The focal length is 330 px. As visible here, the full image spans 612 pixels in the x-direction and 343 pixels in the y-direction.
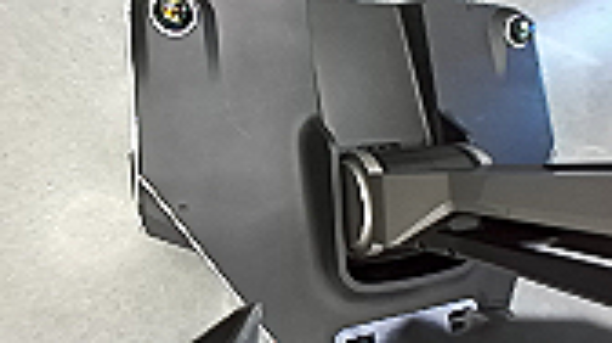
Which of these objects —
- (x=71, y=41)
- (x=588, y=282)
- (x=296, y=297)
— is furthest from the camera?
(x=71, y=41)

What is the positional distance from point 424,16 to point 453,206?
0.371m

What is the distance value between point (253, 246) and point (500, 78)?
482 millimetres

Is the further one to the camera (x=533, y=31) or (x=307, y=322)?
(x=533, y=31)

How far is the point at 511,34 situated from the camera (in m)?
0.552

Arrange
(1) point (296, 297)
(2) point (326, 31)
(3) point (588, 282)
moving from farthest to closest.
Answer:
1. (2) point (326, 31)
2. (1) point (296, 297)
3. (3) point (588, 282)

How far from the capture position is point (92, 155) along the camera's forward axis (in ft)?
2.119

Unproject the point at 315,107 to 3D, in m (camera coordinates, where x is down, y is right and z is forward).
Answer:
(-0.085, 0.012, 0.440)

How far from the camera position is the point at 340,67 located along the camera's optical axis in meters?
0.503

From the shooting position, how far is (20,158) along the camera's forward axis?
24.23 inches

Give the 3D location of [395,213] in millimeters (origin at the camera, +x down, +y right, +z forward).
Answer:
(41, 88, 328)

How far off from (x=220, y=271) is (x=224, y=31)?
0.976 feet

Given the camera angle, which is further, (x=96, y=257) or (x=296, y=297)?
(x=96, y=257)

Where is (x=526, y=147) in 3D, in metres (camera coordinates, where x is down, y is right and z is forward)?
(-0.040, 0.367, 0.551)

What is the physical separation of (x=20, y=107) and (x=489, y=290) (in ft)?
2.845

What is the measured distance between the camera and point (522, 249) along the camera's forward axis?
22.0 centimetres

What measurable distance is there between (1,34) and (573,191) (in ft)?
2.791

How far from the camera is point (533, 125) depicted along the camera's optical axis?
56.1 centimetres

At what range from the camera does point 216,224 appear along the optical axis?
38.8 cm

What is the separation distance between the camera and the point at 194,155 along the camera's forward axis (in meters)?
0.395

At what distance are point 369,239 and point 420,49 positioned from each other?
1.103 ft

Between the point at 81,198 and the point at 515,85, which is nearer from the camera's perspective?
the point at 515,85

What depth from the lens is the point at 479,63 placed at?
538 millimetres
